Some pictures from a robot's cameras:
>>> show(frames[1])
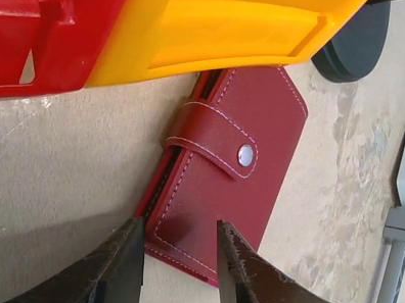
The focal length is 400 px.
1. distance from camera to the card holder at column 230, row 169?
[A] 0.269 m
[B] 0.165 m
B
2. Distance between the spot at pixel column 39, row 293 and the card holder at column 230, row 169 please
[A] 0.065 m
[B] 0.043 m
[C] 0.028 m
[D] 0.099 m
D
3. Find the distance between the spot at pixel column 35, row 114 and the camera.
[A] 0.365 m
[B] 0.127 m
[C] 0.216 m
B
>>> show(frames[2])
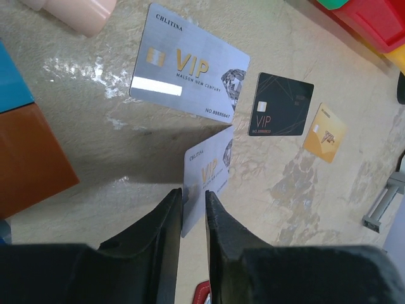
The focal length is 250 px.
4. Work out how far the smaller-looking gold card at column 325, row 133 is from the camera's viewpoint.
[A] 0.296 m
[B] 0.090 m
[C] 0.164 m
A
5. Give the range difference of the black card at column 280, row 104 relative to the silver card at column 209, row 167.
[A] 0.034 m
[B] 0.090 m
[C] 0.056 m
C
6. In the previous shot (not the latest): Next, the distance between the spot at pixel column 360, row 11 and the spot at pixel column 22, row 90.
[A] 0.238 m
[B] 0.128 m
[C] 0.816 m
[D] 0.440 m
A
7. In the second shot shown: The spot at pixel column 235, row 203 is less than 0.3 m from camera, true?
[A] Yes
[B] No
A
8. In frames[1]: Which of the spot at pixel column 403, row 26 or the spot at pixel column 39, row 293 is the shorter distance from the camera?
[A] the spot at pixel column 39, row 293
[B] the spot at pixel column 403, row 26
A
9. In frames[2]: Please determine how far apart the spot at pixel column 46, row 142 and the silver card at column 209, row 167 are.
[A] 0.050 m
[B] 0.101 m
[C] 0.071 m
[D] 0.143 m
B
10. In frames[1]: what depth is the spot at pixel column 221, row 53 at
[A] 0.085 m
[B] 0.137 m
B
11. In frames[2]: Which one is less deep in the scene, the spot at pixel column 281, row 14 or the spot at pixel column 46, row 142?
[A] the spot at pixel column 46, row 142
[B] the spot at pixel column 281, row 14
A
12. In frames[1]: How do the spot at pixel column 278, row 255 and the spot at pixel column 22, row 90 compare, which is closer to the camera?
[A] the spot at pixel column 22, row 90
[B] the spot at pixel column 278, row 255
A
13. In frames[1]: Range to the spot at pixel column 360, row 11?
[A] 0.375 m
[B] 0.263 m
B
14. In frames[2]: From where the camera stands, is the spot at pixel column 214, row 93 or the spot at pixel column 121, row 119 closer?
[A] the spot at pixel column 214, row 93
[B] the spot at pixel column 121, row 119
B
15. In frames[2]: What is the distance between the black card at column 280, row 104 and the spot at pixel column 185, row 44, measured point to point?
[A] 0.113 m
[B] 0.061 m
A
